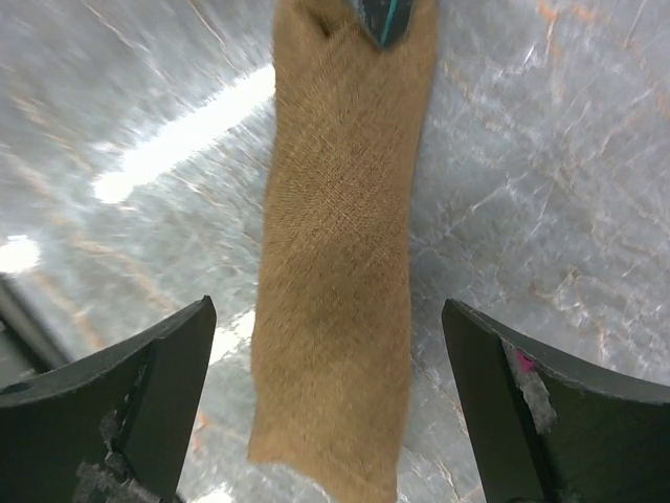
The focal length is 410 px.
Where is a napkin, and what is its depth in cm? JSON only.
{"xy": [337, 210], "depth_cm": 17.7}
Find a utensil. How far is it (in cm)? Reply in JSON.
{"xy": [389, 19], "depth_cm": 15.8}
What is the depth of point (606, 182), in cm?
20.2
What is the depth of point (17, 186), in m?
0.205
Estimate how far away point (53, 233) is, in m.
0.210
